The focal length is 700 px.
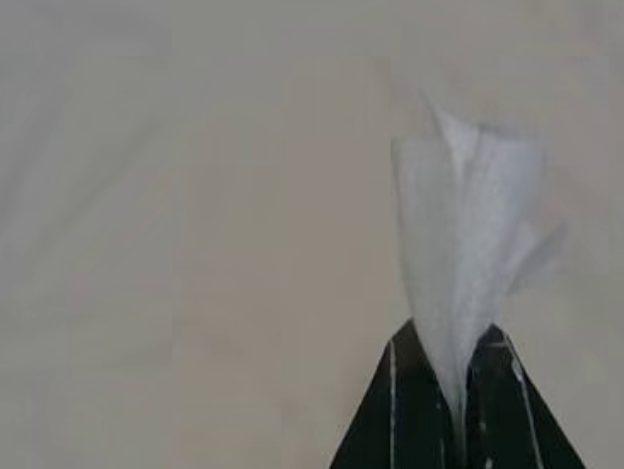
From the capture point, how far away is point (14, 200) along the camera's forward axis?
395 mm

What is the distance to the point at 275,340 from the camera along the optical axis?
0.31 meters

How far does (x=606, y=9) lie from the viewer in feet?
1.41

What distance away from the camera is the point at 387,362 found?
0.276 ft

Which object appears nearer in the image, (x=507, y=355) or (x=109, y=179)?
(x=507, y=355)

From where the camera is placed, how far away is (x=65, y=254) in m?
0.36

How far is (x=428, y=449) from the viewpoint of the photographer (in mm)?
73

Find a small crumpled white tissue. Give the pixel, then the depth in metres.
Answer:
(466, 239), 0.094 metres

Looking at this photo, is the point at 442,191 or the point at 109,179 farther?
the point at 109,179

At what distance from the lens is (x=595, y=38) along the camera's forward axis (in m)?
0.41

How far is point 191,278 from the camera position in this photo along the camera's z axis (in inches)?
13.31

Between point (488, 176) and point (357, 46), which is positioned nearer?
point (488, 176)

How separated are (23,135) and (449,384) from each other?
1.312ft

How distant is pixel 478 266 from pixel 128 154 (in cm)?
33.8

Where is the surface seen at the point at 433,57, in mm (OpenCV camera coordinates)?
(74, -108, 420)

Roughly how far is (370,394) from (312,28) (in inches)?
15.87

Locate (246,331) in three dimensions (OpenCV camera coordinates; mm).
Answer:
(-28, 43, 314)
